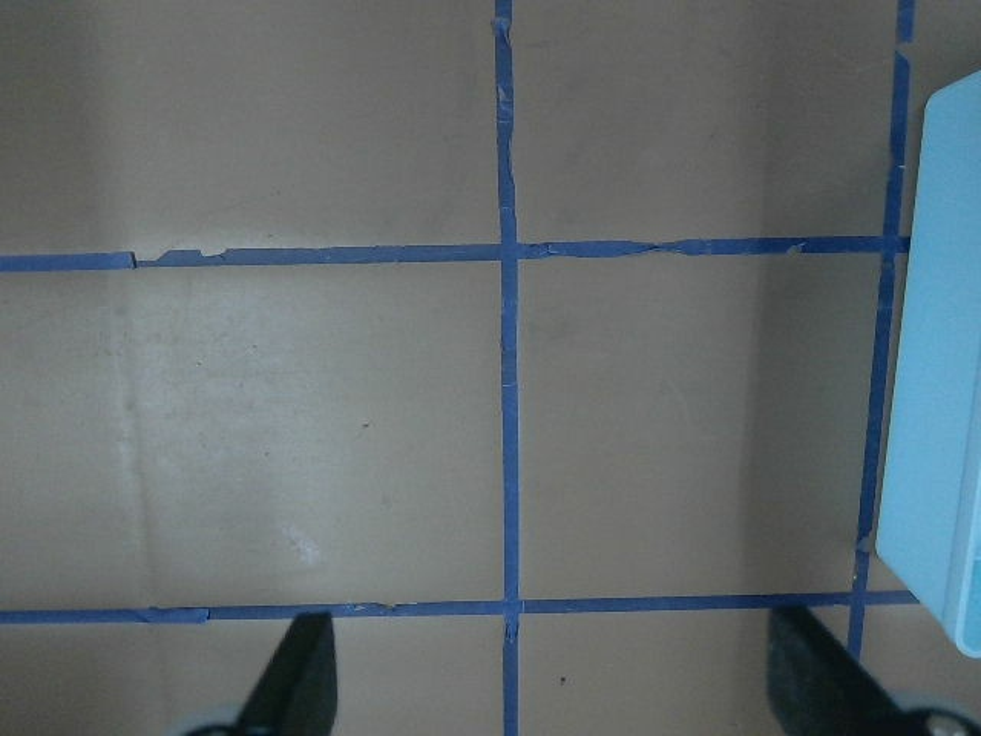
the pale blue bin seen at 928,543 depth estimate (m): 0.418
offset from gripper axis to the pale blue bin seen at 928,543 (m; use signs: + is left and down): (-0.243, 0.074)
